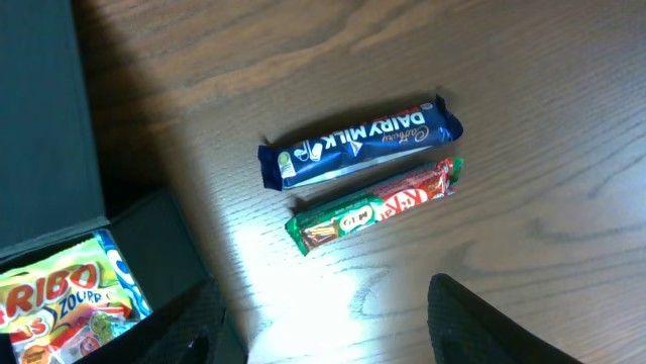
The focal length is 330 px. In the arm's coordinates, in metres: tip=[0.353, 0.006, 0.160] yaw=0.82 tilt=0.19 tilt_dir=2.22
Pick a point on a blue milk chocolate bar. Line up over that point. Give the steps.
Blue milk chocolate bar: at (326, 157)
Going straight down, the gripper lands at: (314, 179)
Gap right in the picture ≈ 0.008 m
Gap up in the picture ≈ 0.017 m
Picture right, in the arm's axes = (cos(yaw), sin(yaw)) = (cos(0.82), sin(0.82)) = (0.682, 0.731)
Picture up, in the arm's axes = (-sin(yaw), cos(yaw)) = (-0.731, 0.682)
Move = gap right × picture right + gap up × picture up = 0.008 × (0.682, 0.731) + 0.017 × (-0.731, 0.682) = (-0.007, 0.017) m
Goal = tip + move = (0.353, 0.006) + (-0.007, 0.017) = (0.346, 0.023) m
Length of the move = √((-0.007)² + 0.017²) = 0.018 m
Lined up before the move (within 0.02 m)? 0.018 < 0.02, so yes
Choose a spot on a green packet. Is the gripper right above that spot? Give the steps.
Green packet: at (346, 215)
Going straight down, the gripper lands at: (314, 179)
Gap right in the picture ≈ 0.024 m
Gap up in the picture ≈ -0.028 m
Picture right, in the arm's axes = (cos(yaw), sin(yaw)) = (cos(0.82), sin(0.82)) = (0.682, 0.731)
Picture up, in the arm's axes = (-sin(yaw), cos(yaw)) = (-0.731, 0.682)
Move = gap right × picture right + gap up × picture up = 0.024 × (0.682, 0.731) + (-0.028) × (-0.731, 0.682) = (0.037, -0.002) m
Goal = tip + move = (0.353, 0.006) + (0.037, -0.002) = (0.390, 0.004) m
Length of the move = √(0.037² + (-0.002)²) = 0.037 m
Lined up (within 0.02 m)? 0.037 ≥ 0.02, so no
